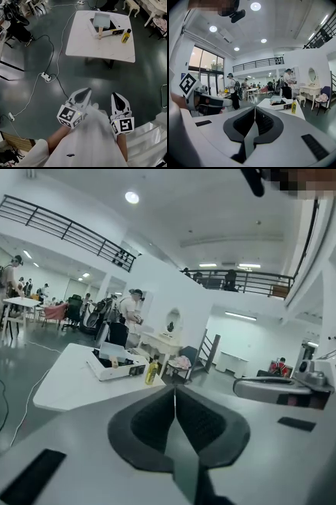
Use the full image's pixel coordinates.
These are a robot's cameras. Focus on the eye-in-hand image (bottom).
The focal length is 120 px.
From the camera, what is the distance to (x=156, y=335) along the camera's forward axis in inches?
111.58

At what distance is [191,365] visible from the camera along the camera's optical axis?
2.317 meters

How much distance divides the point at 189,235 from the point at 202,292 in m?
4.682

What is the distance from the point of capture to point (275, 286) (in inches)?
108.75

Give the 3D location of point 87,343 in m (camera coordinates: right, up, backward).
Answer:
(-2.124, -0.206, -2.762)

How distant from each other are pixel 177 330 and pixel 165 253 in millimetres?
5440

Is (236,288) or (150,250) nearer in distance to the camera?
(236,288)

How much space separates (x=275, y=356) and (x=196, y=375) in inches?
123.15

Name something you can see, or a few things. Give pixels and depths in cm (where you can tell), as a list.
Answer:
- table (65,383)
- pan (113,350): 77.1 cm

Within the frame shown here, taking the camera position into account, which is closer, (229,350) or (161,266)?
(161,266)

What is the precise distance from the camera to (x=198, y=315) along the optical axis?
2.523m

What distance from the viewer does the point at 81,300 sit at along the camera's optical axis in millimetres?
3334

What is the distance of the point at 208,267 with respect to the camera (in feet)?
20.995

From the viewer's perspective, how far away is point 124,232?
3.799 meters

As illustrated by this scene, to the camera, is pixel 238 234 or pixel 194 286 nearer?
pixel 194 286

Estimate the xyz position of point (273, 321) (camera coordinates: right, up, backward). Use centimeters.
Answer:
(402.5, 56.6, -346.8)

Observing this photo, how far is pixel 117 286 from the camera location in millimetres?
4858

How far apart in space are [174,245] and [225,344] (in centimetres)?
608.7
